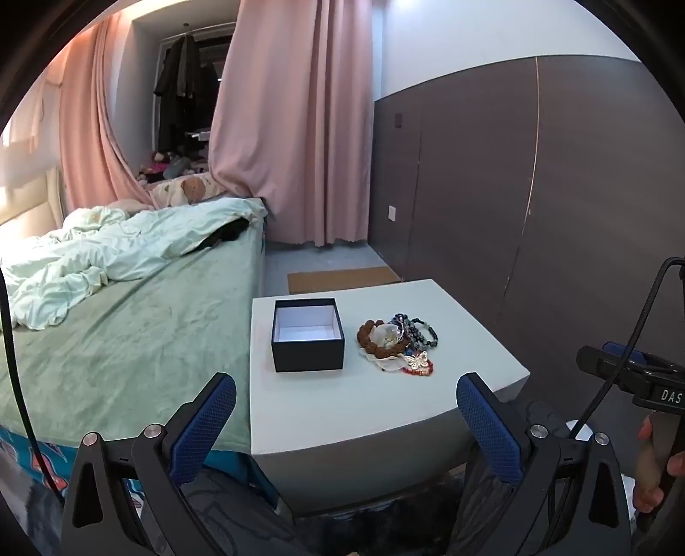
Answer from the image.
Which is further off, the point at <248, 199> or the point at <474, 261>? The point at <248, 199>.
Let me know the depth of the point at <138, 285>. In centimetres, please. About 59.4 centimeters.
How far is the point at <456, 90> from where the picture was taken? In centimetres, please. About 80.1 centimeters.
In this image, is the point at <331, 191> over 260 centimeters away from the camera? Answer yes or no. No.
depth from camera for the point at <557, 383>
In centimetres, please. About 58.0 centimeters.
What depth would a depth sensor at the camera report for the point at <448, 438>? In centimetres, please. About 36.9 centimeters.
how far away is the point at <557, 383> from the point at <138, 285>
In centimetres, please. About 129.0 centimeters.
